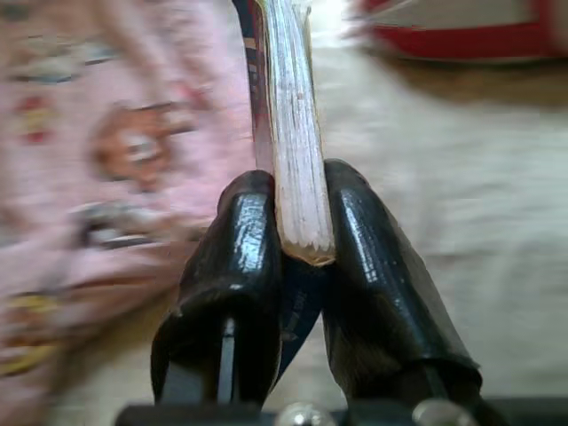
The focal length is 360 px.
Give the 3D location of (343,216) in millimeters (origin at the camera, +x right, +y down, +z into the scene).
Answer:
(11, 1, 64)

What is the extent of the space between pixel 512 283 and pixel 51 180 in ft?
1.94

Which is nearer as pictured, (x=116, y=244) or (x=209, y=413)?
(x=209, y=413)

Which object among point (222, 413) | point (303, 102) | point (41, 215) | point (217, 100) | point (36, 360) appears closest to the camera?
point (222, 413)

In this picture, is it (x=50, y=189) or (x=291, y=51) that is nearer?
(x=291, y=51)

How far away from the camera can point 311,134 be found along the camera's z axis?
81mm

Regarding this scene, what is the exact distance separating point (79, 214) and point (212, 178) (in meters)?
0.15

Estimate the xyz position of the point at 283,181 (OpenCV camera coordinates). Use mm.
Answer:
(1, -6, 71)

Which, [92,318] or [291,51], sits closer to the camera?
[291,51]

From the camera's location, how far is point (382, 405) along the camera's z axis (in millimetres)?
56

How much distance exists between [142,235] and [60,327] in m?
0.11

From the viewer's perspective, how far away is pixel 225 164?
471 mm

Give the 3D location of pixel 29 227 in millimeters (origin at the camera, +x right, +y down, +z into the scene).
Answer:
(-312, 22, 439)

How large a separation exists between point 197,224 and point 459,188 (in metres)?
0.33

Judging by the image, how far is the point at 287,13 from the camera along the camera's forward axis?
10.5 centimetres

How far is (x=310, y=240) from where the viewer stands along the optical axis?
0.207 feet

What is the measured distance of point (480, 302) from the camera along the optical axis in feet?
1.20

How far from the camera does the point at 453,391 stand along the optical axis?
67 mm

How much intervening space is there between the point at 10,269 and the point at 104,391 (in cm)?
15.5

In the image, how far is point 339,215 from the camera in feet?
0.21

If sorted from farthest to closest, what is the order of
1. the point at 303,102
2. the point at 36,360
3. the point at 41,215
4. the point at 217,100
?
the point at 217,100, the point at 41,215, the point at 36,360, the point at 303,102

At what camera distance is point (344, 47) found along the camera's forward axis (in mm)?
652

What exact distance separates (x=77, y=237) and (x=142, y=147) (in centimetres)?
18.3
